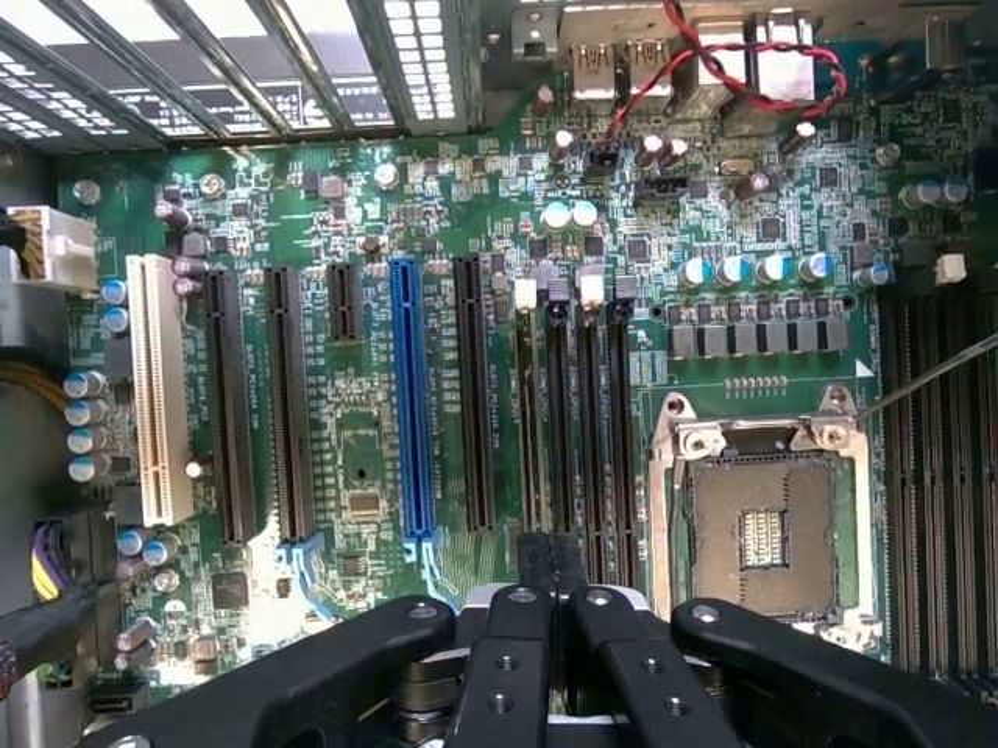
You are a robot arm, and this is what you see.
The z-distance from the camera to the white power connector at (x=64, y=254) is 18.9 cm.
